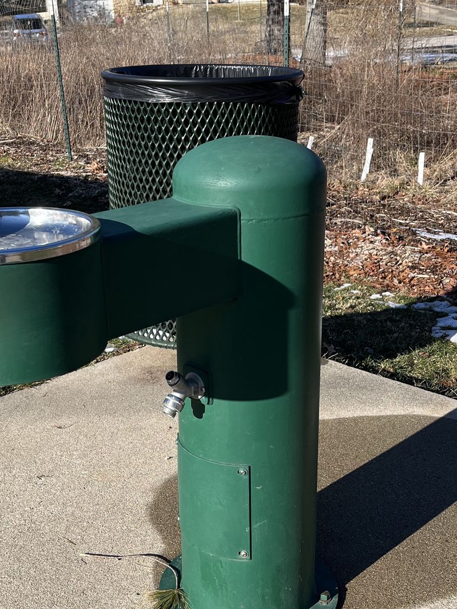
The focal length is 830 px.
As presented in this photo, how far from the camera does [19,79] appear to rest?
12.3m

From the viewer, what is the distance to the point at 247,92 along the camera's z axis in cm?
332

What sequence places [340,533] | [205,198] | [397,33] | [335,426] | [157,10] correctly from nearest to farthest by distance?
[205,198] < [340,533] < [335,426] < [397,33] < [157,10]

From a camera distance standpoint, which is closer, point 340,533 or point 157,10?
point 340,533

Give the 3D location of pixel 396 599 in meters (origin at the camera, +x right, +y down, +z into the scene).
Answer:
(0.51, 0.90, 2.57)

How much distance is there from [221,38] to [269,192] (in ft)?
37.3

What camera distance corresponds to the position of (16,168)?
973cm

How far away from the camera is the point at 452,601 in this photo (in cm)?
256

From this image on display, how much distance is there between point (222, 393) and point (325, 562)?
2.95 feet

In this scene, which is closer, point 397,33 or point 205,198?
point 205,198

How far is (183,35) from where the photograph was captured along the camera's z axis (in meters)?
13.3

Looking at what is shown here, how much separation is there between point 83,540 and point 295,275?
136 cm

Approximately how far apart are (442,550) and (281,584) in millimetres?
707

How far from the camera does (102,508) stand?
120 inches

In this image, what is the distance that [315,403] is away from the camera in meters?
2.29

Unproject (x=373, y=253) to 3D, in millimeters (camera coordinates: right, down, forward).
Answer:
(1068, -374, 6219)

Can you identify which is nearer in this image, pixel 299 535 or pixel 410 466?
pixel 299 535

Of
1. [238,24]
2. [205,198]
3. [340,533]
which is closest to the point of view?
[205,198]

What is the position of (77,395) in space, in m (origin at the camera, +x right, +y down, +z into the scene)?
(-0.72, 0.44, 3.96)

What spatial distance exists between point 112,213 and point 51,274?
1.15ft

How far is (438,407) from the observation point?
3.80m

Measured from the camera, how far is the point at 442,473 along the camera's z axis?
3245 millimetres

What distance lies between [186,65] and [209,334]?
2250 millimetres
